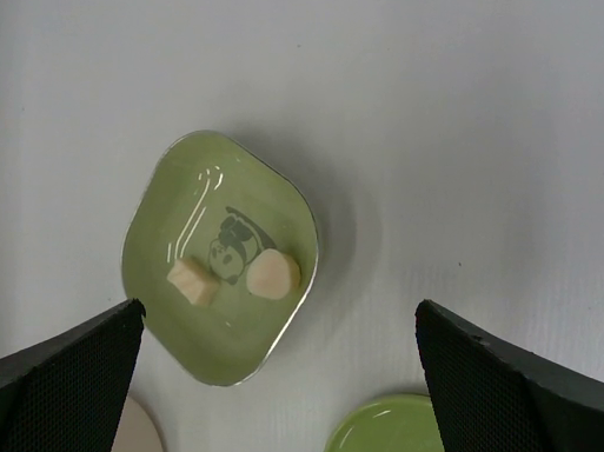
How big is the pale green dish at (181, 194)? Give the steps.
Actual size ≈ 13.9 cm
Edges: (159, 340), (273, 170)
Size in the image = √((273 − 159)² + (340 − 170)²) = 205 px
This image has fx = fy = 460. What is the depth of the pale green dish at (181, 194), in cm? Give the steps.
Distance from the camera = focal length × actual size ÷ size in the image = 460 × 13.9 ÷ 205 = 31.2 cm
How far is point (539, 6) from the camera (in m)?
0.226
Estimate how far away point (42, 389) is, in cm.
8.8
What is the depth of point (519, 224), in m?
0.230
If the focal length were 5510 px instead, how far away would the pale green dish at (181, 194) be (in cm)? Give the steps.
Distance from the camera = focal length × actual size ÷ size in the image = 5510 × 13.9 ÷ 205 = 373.6 cm
